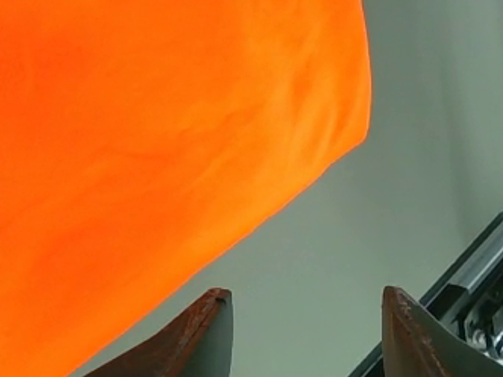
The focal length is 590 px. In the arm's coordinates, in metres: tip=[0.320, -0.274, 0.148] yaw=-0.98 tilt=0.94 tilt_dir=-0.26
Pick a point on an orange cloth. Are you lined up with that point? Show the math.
Orange cloth: at (76, 77)
Going straight down, the gripper lands at: (100, 216)
Gap right in the image ≈ -0.003 m
Gap up in the image ≈ 0.051 m
Image right, in the arm's axes = (cos(yaw), sin(yaw)) = (cos(-0.98), sin(-0.98)) = (0.557, -0.830)
Image up, in the arm's axes = (-sin(yaw), cos(yaw)) = (0.830, 0.557)
Move = gap right · image right + gap up · image up = -0.003 · (0.557, -0.830) + 0.051 · (0.830, 0.557) = (0.041, 0.031) m
Goal = tip + move = (0.320, -0.274) + (0.041, 0.031) = (0.361, -0.243) m
Length of the move = √(0.041² + 0.031²) = 0.051 m
Lined up (within 0.02 m)? 0.051 ≥ 0.02, so no
